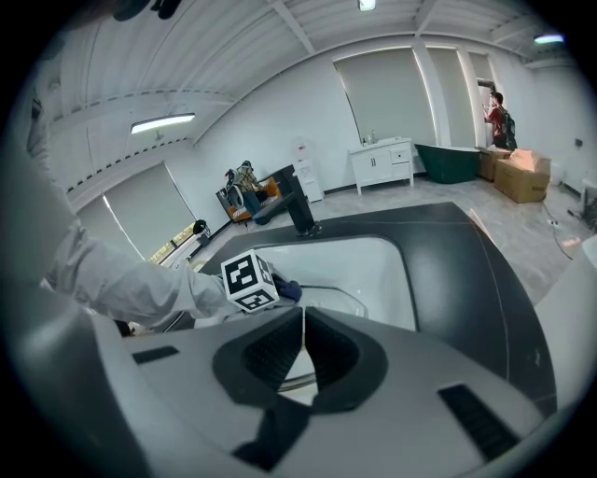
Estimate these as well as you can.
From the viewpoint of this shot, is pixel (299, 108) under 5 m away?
Yep.

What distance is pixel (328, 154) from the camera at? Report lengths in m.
About 2.500 m.

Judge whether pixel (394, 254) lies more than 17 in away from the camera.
Nope.

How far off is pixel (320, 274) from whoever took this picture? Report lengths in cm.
37.2 cm, roughly.

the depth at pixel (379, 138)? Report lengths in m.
Estimated at 2.088 m.

